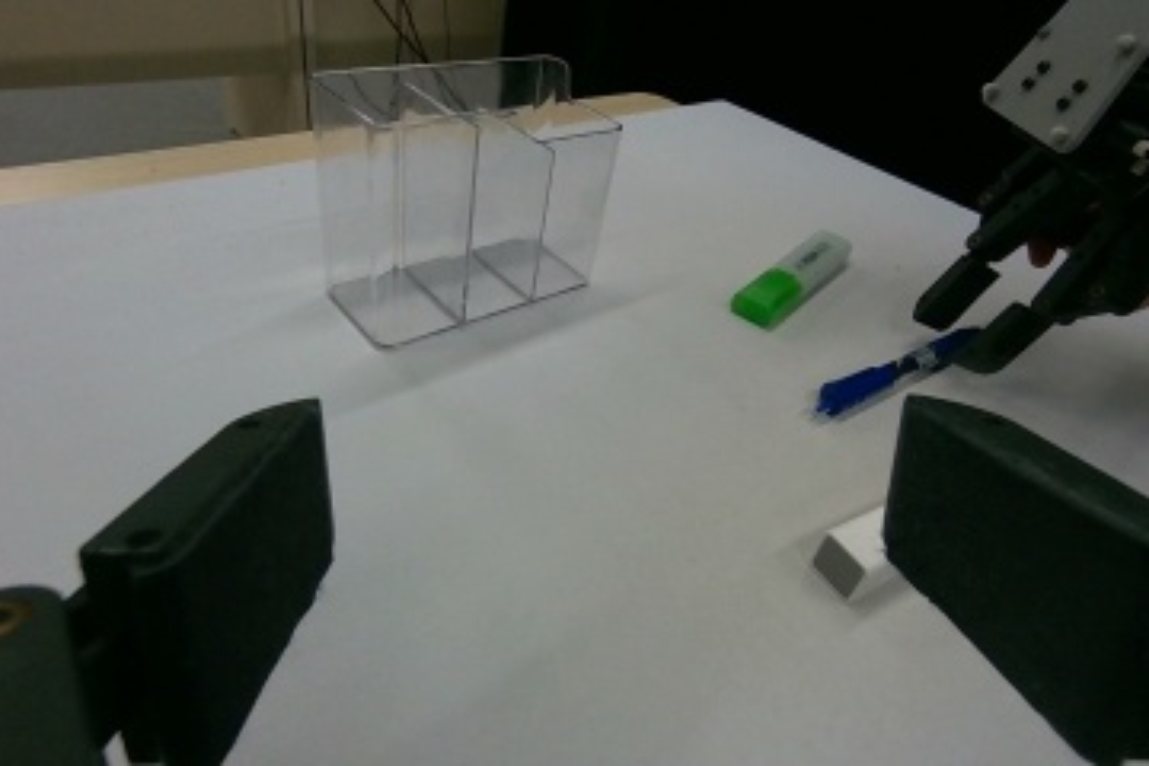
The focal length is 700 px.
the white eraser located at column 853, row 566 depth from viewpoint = 228 mm
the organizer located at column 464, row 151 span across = 131 mm
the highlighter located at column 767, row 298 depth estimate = 367 mm
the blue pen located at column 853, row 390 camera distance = 319 mm
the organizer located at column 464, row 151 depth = 270 mm
